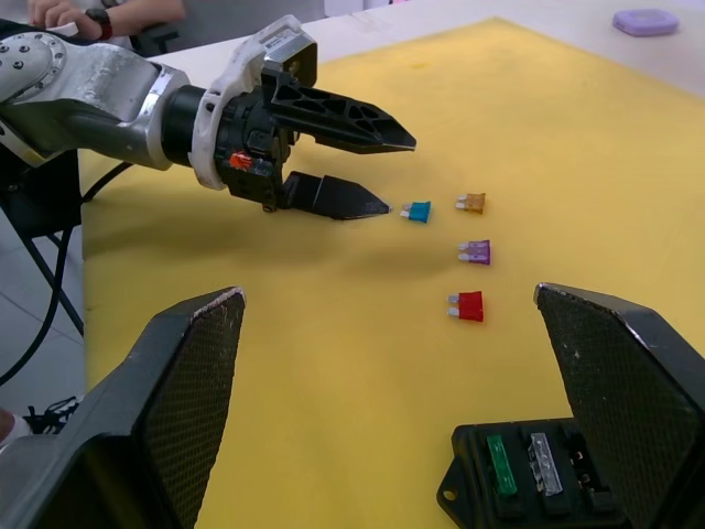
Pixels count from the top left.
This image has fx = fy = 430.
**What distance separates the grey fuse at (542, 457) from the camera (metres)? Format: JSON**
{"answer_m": 0.159}

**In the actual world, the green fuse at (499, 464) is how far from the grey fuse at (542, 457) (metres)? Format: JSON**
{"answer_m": 0.016}

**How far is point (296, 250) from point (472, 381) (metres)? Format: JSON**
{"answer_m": 0.132}

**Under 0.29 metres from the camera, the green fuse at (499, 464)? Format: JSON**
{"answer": true}

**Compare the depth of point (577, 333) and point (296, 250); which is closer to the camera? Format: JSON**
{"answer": "point (577, 333)"}

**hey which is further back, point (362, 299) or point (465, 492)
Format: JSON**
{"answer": "point (362, 299)"}

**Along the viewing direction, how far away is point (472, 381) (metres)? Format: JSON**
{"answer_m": 0.205}

